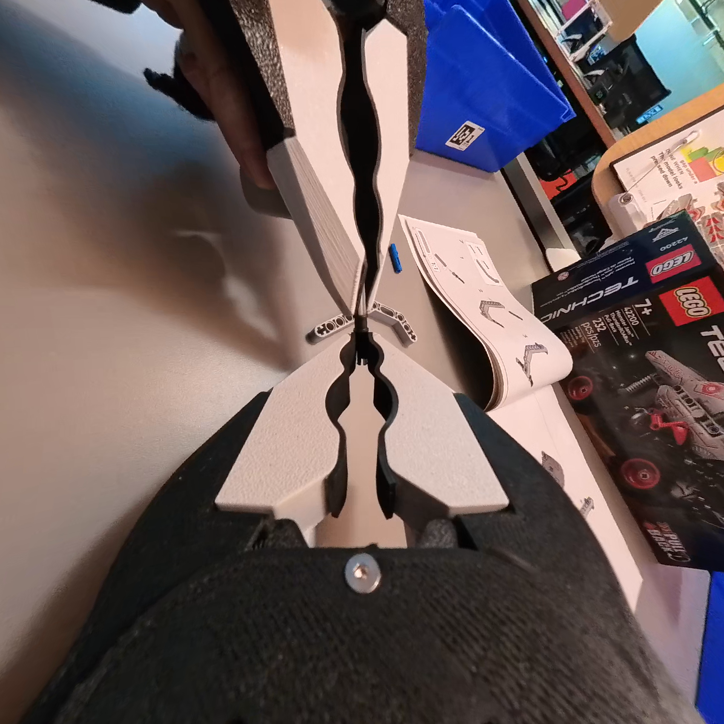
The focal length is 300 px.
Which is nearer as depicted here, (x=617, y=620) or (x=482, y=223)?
(x=617, y=620)

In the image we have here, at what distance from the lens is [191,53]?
10.9 centimetres

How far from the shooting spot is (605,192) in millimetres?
363

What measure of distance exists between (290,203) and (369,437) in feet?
0.39

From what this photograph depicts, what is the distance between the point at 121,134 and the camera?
0.15 m

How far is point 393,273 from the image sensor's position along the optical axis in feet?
0.77

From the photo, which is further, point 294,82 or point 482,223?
point 482,223

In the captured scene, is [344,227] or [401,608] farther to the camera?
[344,227]

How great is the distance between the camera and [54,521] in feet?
0.31

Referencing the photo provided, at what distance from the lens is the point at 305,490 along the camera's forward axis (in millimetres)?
67

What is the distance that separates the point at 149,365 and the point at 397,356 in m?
0.10

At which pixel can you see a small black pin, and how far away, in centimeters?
(361, 331), 13.3 centimeters

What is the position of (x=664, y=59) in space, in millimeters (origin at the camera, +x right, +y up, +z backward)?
(3815, 3810, -3825)

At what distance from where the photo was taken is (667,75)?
3.81m

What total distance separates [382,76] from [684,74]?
21.092ft

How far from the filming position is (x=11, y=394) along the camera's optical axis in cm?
9.9

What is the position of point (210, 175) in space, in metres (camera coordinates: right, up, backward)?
(-0.085, 0.105, -0.171)

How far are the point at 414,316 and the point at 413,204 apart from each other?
5.10 inches
